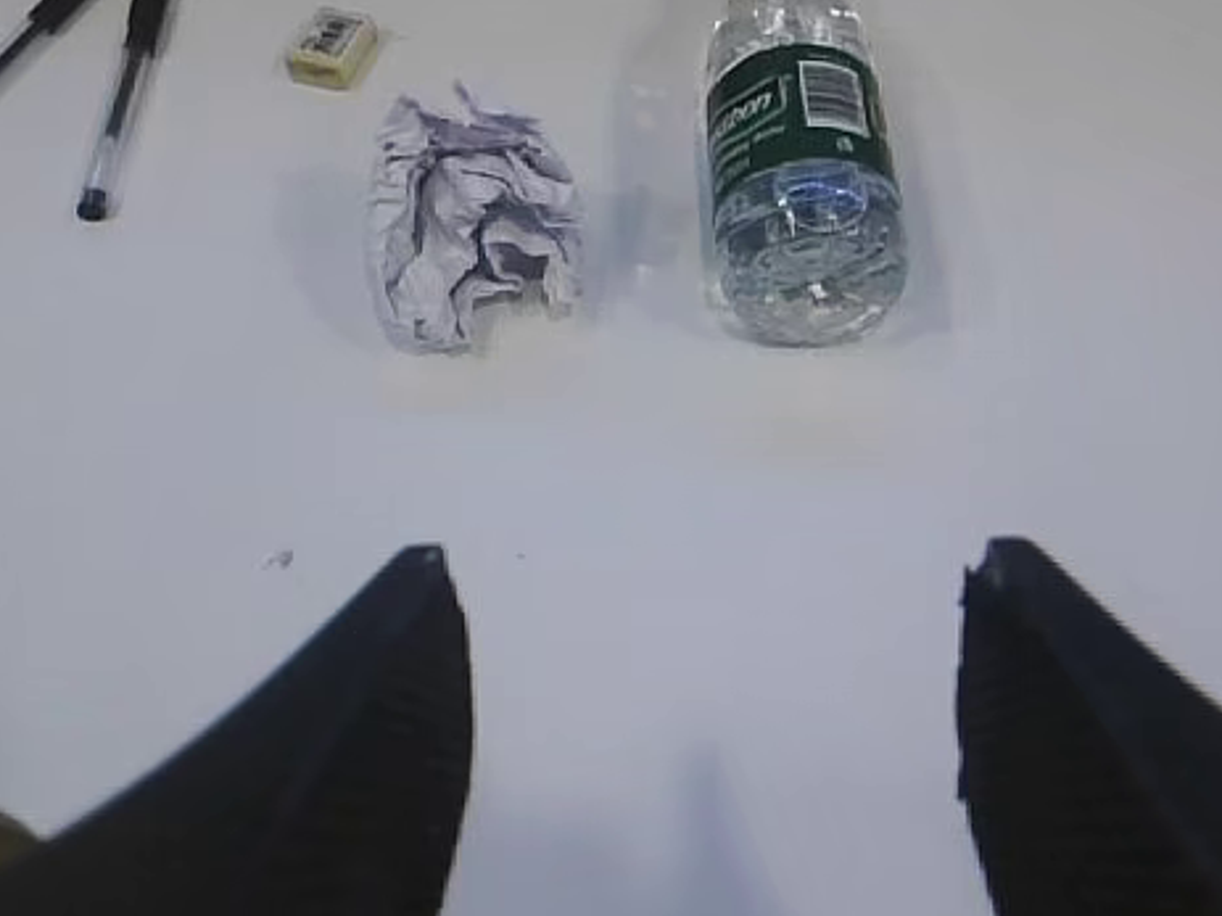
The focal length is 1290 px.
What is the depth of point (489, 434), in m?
0.39
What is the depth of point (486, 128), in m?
0.38
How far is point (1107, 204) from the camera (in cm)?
46.3
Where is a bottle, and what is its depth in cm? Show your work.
Pixel: (811, 254)
Opposite edges: (708, 140), (881, 120)
Size in the image = √((881 - 708)² + (140 - 120)²) = 174 px
Real size ≈ 5.6 cm
Distance from the camera = focal length · real size / size in the image = 1290 · 5.6 / 174 = 41.5 cm
